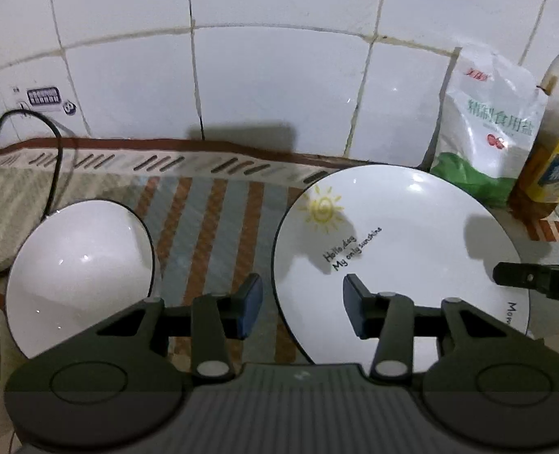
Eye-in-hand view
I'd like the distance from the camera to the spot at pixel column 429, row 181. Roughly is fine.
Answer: 24 cm
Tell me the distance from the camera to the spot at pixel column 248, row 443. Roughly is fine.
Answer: 4 cm
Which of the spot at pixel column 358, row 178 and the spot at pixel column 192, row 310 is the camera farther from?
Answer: the spot at pixel column 358, row 178
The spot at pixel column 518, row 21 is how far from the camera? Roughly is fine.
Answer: 15 cm
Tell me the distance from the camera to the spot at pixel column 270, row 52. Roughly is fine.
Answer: 22 cm
